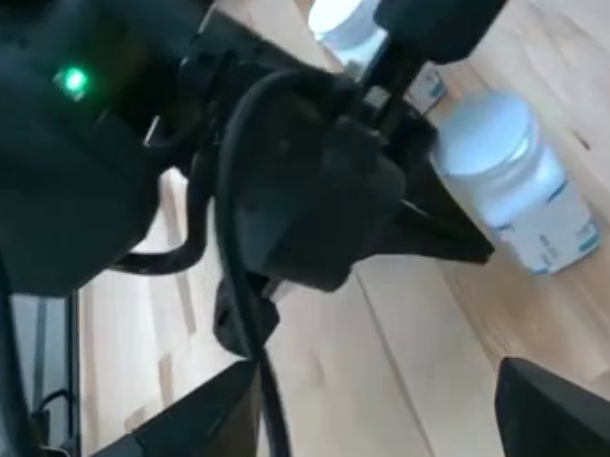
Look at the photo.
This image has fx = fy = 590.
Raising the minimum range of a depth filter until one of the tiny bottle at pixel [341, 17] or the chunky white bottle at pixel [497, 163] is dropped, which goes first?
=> the chunky white bottle
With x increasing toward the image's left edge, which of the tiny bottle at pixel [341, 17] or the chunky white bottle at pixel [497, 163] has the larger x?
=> the tiny bottle
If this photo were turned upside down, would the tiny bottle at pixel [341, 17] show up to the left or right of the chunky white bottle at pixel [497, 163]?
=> right
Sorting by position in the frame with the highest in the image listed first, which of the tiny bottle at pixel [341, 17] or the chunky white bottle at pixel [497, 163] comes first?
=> the tiny bottle
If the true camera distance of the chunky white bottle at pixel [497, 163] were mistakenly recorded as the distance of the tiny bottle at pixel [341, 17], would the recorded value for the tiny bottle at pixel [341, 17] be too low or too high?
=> too low
